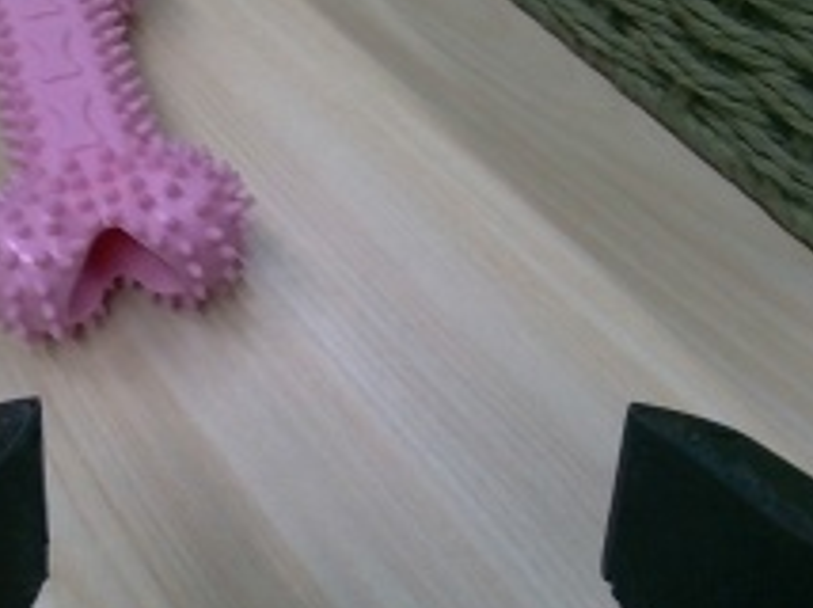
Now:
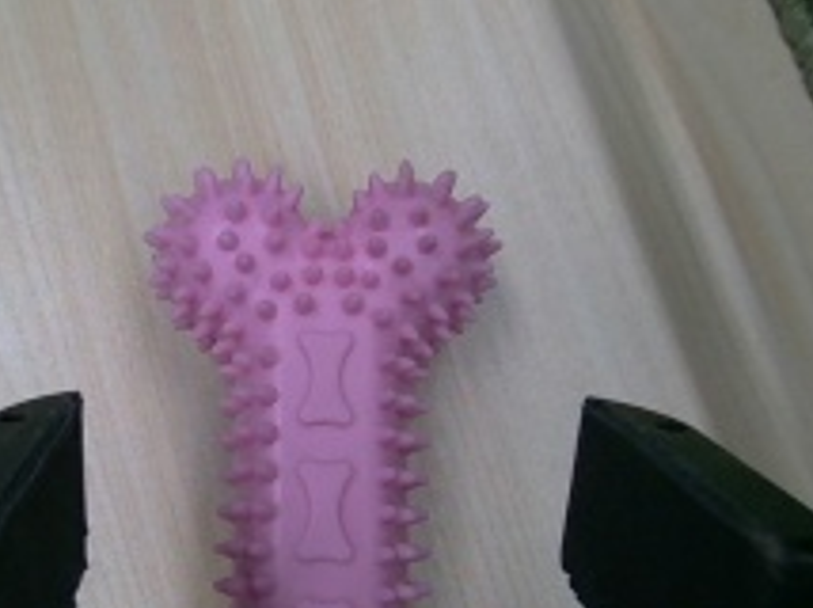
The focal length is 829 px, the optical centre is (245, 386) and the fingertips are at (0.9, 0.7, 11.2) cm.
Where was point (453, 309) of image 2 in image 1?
out of view
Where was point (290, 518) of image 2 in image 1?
[53, 138]
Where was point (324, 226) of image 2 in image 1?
out of view
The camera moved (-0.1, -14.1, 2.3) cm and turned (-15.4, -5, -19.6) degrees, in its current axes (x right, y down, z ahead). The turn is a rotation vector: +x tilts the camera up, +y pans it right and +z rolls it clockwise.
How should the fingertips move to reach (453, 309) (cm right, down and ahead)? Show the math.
Match in image 1: out of view, so can't triangulate
Estimated depth ~ 13.8 cm
Right of the camera = (x - centre x) * depth / focal length = (453 - 245) * 13.8 / 829 = 3.5 cm
Down from the camera = (y - centre y) * depth / focal length = (309 - 386) * 13.8 / 829 = -1.3 cm
From the fingertips = (right, down, depth) - fingertips = (3.5, -1.3, 13.8) - (0.9, 0.7, 11.2) = (2.6, -2.0, 2.6) cm
Between the fingers? no
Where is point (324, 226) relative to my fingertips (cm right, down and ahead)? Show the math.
Match in image 1: out of view, so can't triangulate
Estimated depth ~ 13.6 cm
Right of the camera = (x - centre x) * depth / focal length = (324 - 245) * 13.6 / 829 = 1.3 cm
Down from the camera = (y - centre y) * depth / focal length = (226 - 386) * 13.6 / 829 = -2.6 cm
From the fingertips = (right, down, depth) - fingertips = (1.3, -2.6, 13.6) - (0.9, 0.7, 11.2) = (0.4, -3.3, 2.4) cm
Between the fingers? no
